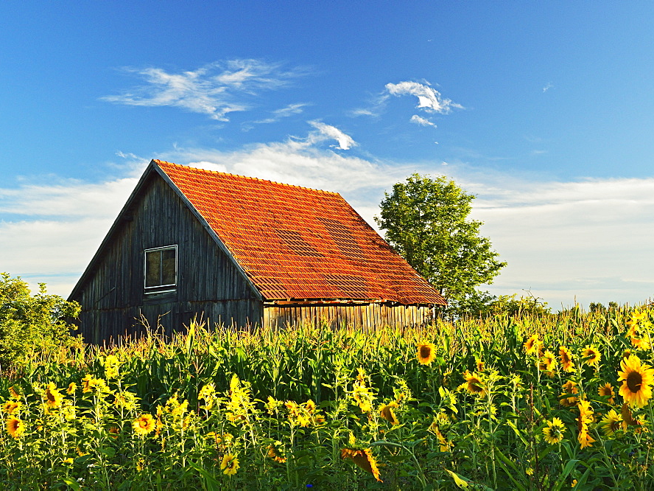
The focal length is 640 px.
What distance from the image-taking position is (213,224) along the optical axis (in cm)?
1929

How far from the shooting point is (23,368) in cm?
1006

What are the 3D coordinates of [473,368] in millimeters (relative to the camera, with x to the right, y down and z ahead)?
(1476, 1238, 6400)

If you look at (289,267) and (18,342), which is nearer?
(18,342)

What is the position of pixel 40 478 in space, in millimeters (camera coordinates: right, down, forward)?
(-2326, 1890, 5229)

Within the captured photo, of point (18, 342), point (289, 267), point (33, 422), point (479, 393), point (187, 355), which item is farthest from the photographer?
point (289, 267)

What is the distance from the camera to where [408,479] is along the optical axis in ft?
13.2

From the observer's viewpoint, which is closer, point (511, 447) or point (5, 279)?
point (511, 447)

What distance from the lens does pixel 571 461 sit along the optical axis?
3.32 m

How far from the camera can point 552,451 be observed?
12.0 ft

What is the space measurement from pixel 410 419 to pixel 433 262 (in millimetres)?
26524

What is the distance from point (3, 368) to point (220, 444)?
13.3 meters

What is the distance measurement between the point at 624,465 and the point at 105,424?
4073 millimetres

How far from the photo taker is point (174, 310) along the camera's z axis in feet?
65.9

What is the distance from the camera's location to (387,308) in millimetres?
21150

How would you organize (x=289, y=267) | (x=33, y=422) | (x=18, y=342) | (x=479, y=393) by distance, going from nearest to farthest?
(x=479, y=393) → (x=33, y=422) → (x=18, y=342) → (x=289, y=267)

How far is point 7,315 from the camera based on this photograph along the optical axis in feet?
51.9

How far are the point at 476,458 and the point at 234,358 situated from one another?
13.9ft

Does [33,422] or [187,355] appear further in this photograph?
[187,355]

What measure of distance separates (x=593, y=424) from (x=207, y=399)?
262cm

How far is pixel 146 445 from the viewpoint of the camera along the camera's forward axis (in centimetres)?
518

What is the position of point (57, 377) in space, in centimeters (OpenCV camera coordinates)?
(-377, 184, 899)

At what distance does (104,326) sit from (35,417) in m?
16.1
